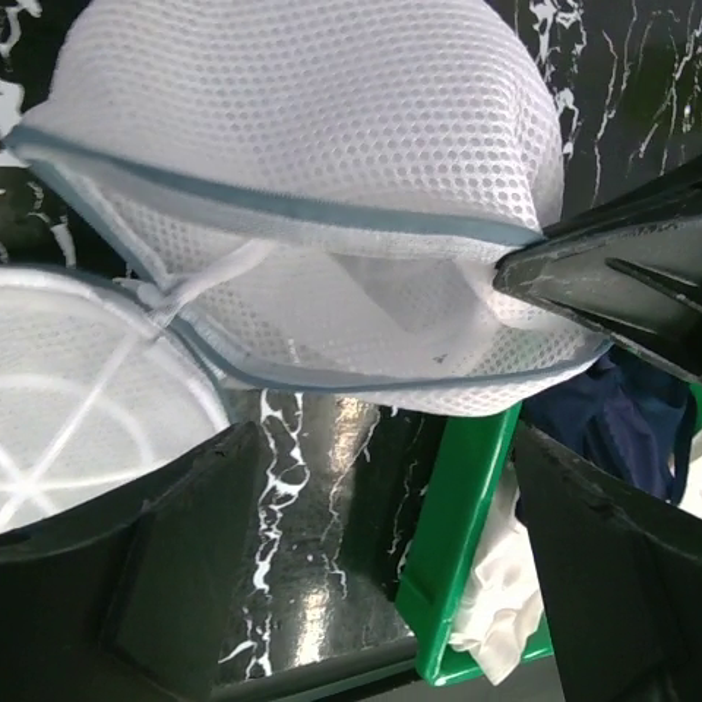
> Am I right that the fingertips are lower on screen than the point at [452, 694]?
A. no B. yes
A
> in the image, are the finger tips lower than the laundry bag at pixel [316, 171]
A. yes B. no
A
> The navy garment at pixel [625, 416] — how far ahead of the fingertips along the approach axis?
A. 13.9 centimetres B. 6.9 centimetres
A
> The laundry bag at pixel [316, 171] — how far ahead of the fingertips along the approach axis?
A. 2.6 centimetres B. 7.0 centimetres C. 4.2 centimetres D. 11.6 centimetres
B
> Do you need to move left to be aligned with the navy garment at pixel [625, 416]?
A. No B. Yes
A
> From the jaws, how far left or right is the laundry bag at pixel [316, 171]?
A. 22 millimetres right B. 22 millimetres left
B
